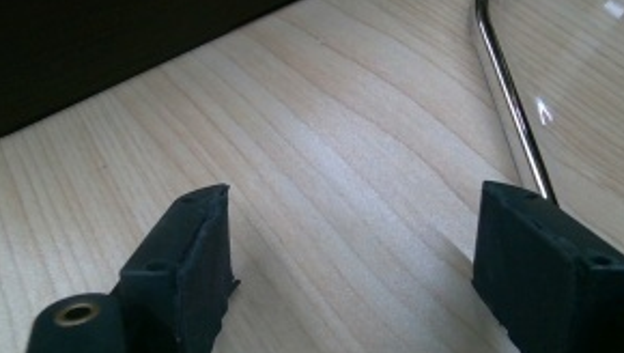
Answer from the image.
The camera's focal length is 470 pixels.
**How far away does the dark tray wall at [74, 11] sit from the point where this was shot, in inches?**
It's about 4.5 inches away.

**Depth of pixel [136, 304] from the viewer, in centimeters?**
Looks like 6.2 centimeters.

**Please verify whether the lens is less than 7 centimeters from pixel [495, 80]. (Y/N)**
N

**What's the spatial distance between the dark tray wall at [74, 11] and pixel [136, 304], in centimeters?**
approx 8.4 centimeters

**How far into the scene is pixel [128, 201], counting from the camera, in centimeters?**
About 11.7 centimeters from the camera.

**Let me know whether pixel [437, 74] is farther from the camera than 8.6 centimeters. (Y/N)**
Y

